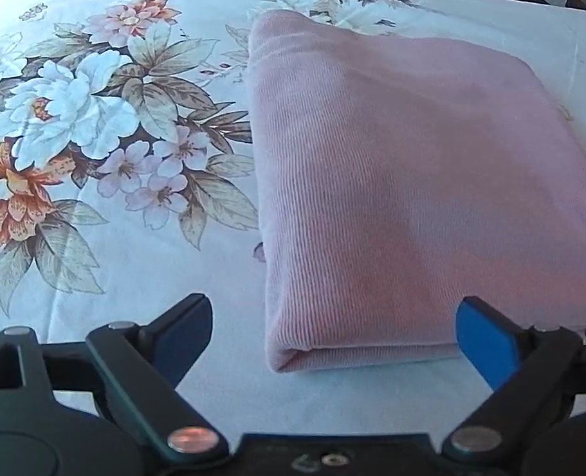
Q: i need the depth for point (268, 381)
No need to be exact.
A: 21 centimeters
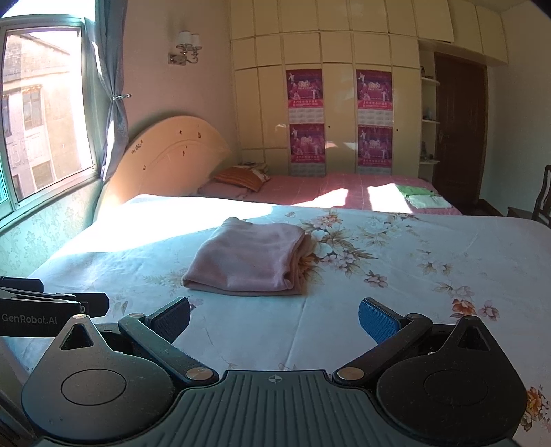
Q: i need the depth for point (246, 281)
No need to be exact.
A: 50 centimeters
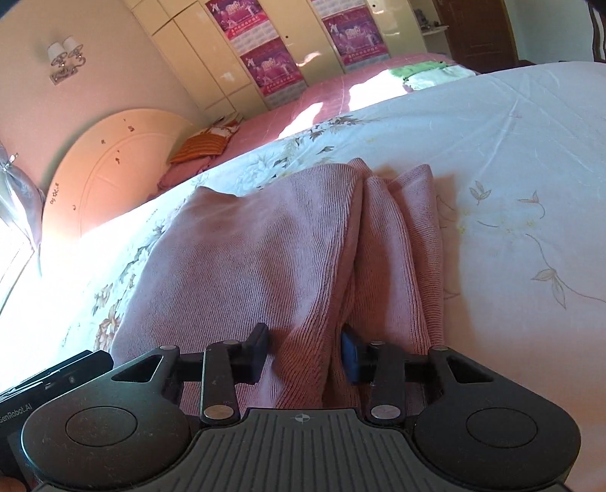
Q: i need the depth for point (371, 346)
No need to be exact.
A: 9 centimeters
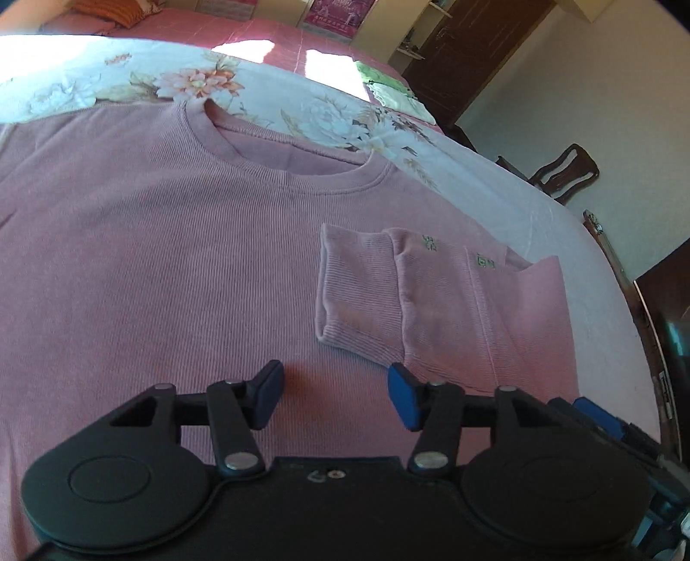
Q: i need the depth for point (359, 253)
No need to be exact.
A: 22 centimeters
